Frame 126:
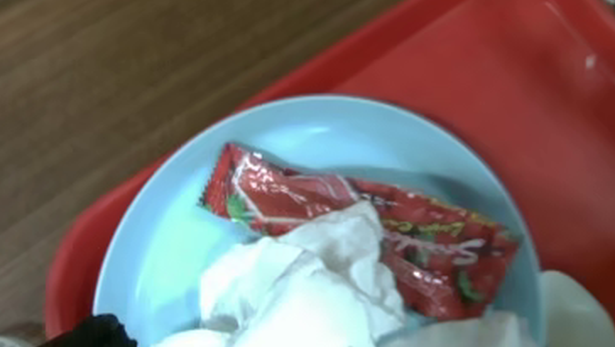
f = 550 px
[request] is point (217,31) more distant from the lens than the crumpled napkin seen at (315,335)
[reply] Yes
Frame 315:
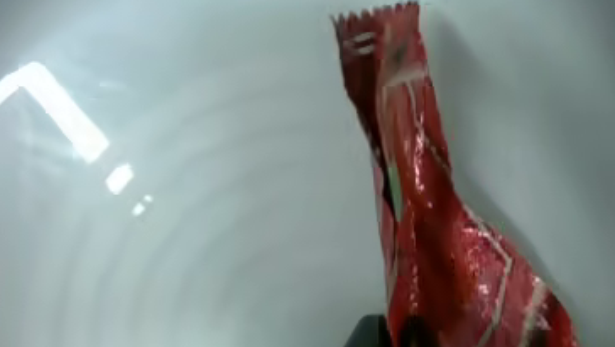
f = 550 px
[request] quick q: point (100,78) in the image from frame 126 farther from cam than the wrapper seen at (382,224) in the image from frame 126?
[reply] Yes
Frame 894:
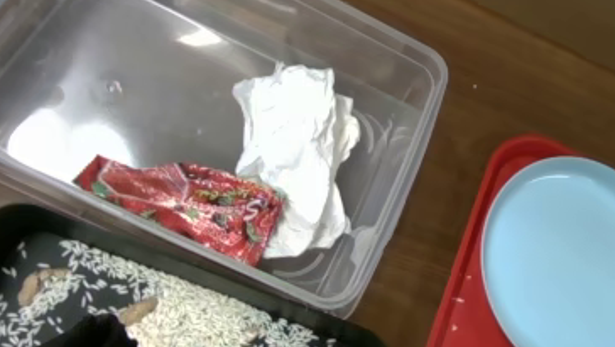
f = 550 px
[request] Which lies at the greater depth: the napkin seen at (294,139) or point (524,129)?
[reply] It's point (524,129).
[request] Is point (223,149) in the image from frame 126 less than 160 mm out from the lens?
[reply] No
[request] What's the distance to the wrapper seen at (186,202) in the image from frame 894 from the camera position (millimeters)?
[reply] Estimated at 398 mm.
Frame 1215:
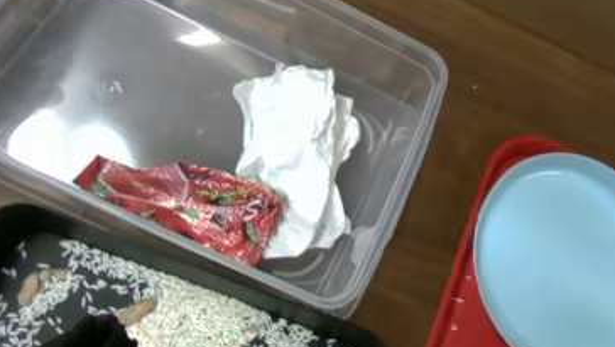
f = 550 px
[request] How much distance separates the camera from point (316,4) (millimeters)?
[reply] That's 377 mm.
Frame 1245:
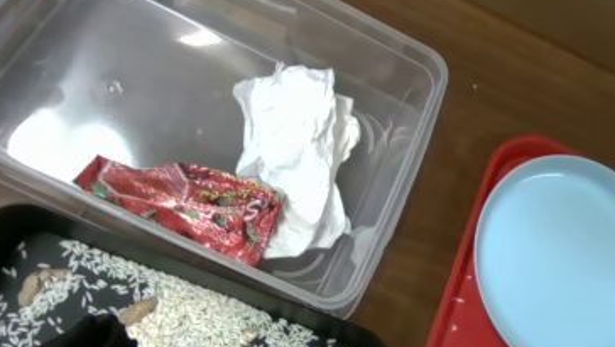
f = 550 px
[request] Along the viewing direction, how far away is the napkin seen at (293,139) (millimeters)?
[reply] It's 396 mm away.
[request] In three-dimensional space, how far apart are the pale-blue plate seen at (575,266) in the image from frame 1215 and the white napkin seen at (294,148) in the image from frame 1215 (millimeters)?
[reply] Roughly 253 mm in a straight line.
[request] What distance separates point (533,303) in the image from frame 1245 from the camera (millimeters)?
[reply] Maybe 420 mm.
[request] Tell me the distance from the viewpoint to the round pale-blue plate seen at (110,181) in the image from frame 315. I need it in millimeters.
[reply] 109 mm.
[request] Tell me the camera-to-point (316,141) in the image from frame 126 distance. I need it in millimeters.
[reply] Roughly 265 mm from the viewpoint.
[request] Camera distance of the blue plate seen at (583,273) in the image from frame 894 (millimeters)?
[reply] 432 mm from the camera.
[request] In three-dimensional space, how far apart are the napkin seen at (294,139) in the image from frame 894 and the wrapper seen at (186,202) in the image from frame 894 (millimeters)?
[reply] Roughly 85 mm.
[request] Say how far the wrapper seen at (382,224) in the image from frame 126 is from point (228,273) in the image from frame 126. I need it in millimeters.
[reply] They're about 69 mm apart.
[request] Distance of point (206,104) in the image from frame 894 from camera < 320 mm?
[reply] No
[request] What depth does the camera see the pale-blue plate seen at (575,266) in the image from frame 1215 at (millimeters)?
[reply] Somewhere near 433 mm.
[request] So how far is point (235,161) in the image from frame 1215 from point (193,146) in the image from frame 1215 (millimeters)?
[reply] Somewhere around 33 mm.
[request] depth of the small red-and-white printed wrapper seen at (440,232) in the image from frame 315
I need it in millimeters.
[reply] About 101 mm from the camera.
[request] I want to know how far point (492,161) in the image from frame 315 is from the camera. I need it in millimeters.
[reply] I'd estimate 104 mm.
